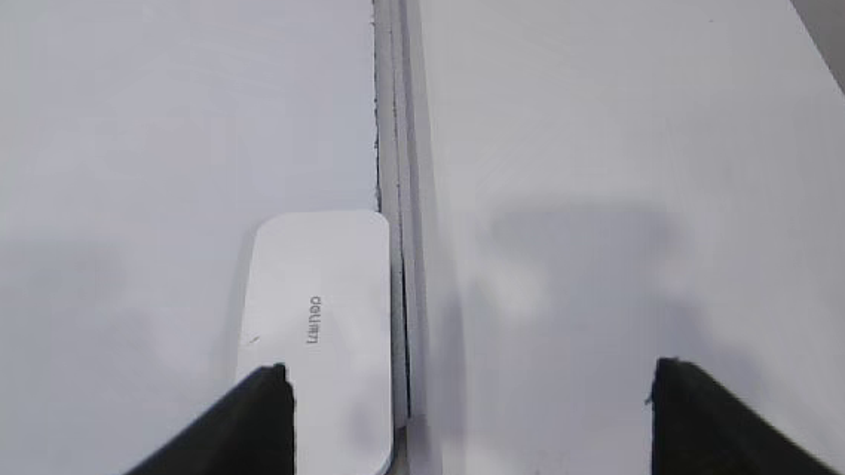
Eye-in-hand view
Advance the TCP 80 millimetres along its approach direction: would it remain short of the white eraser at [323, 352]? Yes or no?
Yes

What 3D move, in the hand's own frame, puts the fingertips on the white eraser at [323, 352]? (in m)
left: 0.057, then down: 0.083, then forward: 0.152

